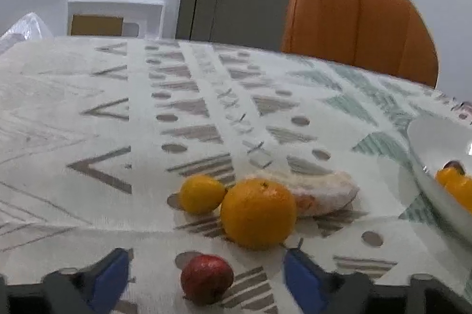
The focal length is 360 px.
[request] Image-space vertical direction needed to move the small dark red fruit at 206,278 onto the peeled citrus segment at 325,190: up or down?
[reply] Up.
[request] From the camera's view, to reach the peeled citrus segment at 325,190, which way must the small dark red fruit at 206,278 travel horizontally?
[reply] Right.
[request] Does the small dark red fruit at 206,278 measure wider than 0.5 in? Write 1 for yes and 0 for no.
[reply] 1
